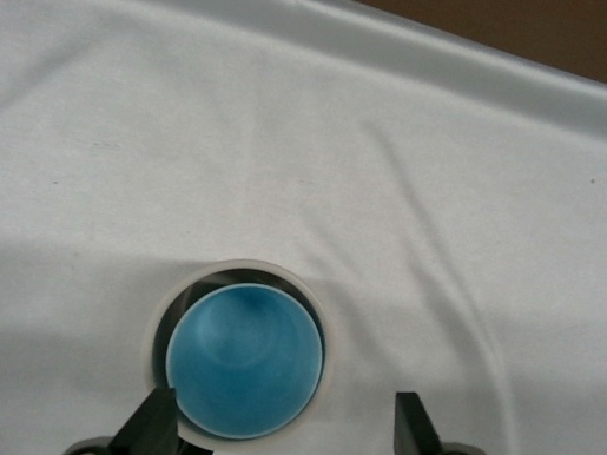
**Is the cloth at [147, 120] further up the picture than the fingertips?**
yes

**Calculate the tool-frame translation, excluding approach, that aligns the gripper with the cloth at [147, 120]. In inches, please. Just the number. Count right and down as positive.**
-3.9, -5.2

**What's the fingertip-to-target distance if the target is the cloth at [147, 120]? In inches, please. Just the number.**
8.5

